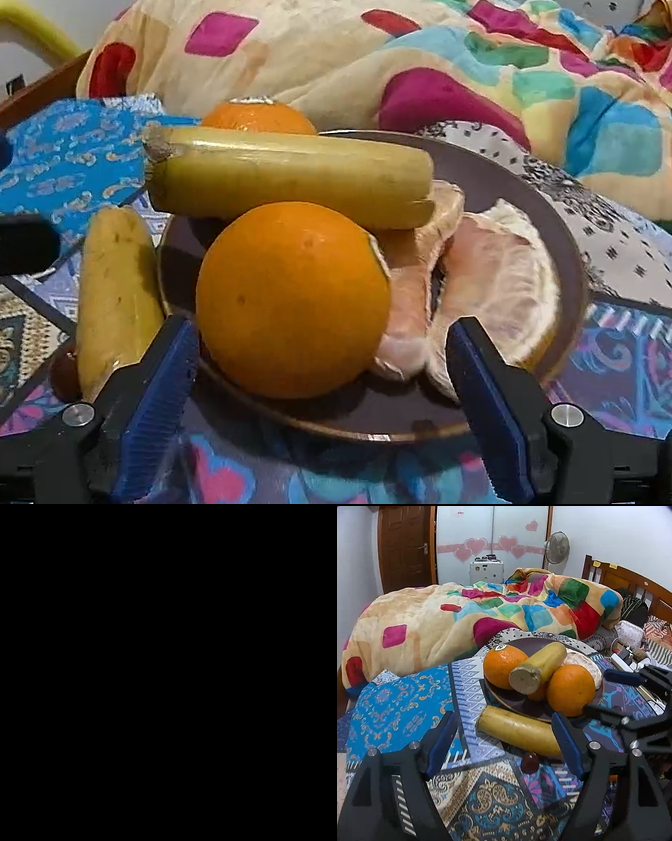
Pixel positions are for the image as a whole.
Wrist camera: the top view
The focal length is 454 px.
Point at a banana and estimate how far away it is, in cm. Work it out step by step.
Location: (289, 176)
Opposite edges: (146, 168), (430, 189)
Span in the image = √((430 − 146)² + (189 − 168)²) = 285 px
Physical span ≈ 10.1 cm
Depth = focal length × physical span ÷ span in the image = 454 × 10.1 ÷ 285 = 16.1 cm
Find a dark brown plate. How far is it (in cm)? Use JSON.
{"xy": [376, 425], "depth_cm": 13.1}
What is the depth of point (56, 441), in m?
0.062
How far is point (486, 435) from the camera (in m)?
0.080
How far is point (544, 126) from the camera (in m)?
0.415
